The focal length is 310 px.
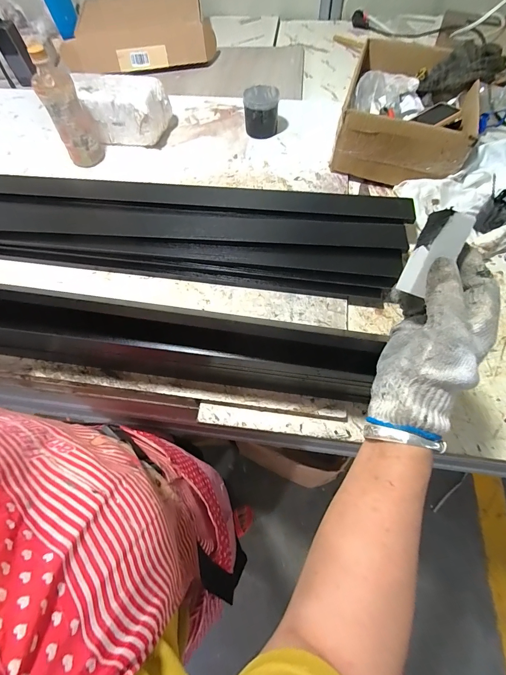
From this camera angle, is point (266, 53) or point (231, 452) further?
point (231, 452)

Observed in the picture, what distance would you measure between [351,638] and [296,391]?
265 millimetres

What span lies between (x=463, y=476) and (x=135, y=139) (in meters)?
1.493

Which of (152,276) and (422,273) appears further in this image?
(152,276)

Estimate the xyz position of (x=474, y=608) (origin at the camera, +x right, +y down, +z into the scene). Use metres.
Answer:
(0.683, 0.835, 0.948)

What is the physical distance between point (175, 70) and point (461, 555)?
5.828ft

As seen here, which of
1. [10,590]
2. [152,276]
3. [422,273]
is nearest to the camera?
[10,590]

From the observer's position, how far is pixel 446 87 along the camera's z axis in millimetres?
651

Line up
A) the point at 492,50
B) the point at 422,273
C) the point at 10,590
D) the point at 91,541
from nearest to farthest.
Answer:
the point at 10,590 < the point at 91,541 < the point at 422,273 < the point at 492,50

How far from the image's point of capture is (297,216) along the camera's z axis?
555 millimetres

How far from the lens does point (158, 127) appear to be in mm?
722

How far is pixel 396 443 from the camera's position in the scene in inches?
9.51

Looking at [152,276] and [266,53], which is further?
[266,53]

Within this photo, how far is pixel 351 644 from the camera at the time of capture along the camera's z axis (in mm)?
202

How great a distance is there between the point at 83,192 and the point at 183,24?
2.107ft

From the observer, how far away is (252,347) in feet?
1.137

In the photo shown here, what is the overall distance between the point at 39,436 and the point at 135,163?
75.8cm

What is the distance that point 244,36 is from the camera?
1047 mm

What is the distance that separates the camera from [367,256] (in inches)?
20.02

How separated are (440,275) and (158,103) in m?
0.766

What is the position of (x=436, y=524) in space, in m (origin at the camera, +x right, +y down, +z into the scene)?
(0.658, 0.670, 1.101)

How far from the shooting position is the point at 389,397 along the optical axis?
25.4 centimetres

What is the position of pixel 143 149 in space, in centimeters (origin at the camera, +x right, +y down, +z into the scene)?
(-26.6, -45.7, 75.0)
